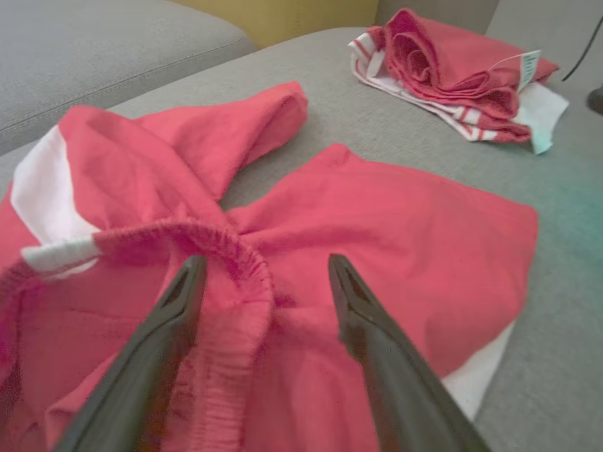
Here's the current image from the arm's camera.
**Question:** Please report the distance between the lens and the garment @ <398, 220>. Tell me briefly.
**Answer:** That's 15.1 centimetres.

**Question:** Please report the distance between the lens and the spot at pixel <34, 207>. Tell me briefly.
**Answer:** That's 12.2 centimetres.

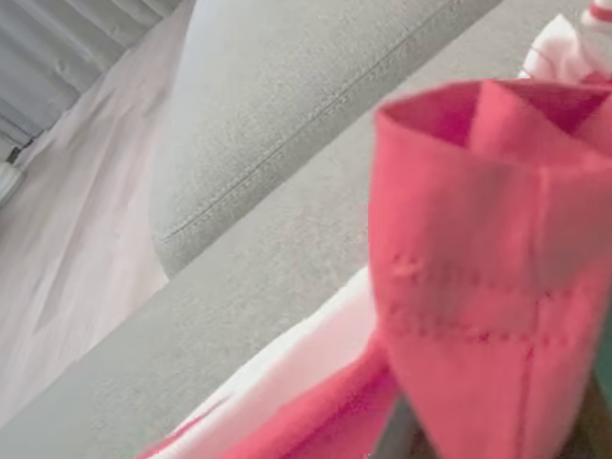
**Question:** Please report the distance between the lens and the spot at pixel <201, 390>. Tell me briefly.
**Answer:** That's 25.4 centimetres.

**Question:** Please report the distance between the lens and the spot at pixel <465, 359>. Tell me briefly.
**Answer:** That's 6.5 centimetres.

